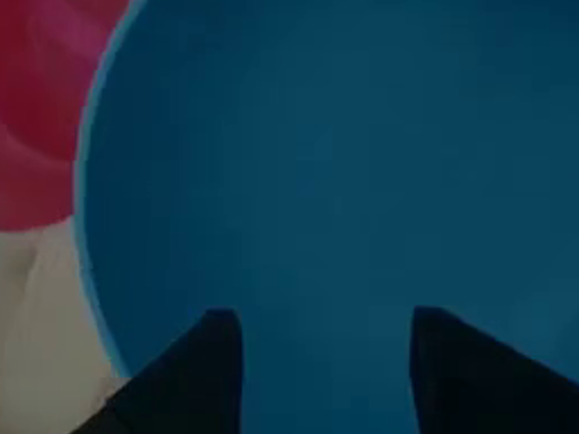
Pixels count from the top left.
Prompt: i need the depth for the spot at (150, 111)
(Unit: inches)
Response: around 6.9 inches

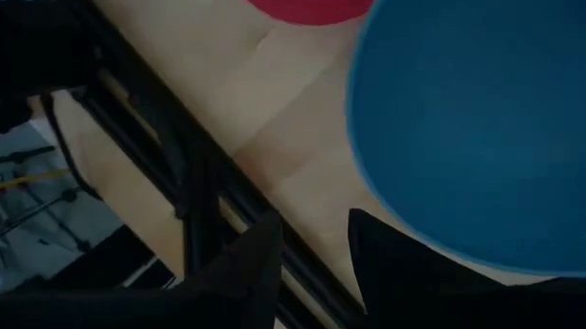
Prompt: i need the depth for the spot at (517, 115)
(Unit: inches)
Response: around 6.8 inches

